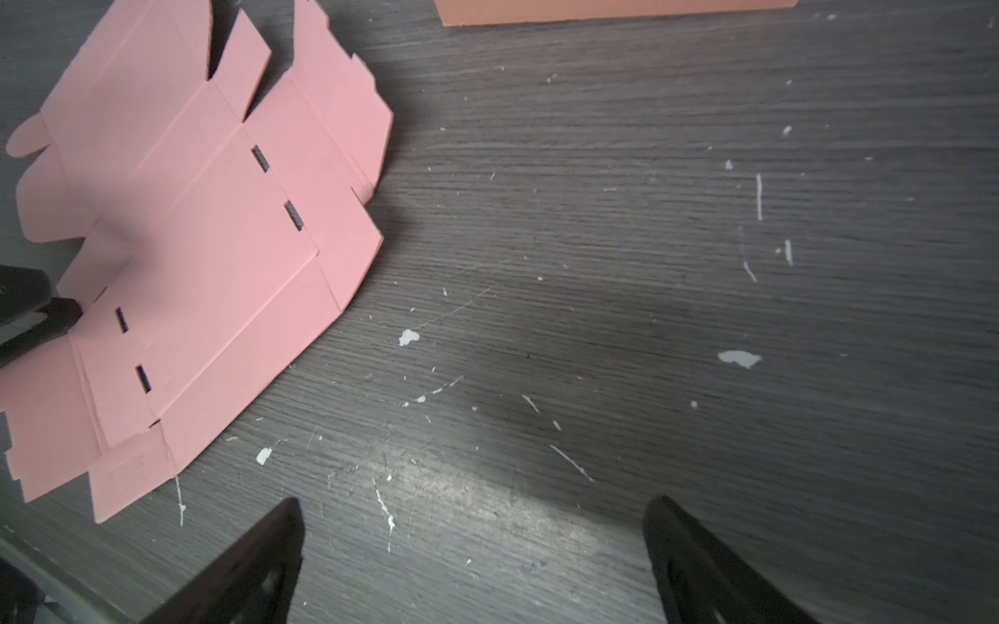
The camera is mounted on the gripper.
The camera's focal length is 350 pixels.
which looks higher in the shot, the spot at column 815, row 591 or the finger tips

the finger tips

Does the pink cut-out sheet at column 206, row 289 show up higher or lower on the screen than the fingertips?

higher

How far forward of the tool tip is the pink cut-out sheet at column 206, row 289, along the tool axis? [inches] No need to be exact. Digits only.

5

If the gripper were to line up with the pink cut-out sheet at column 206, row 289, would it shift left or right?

left

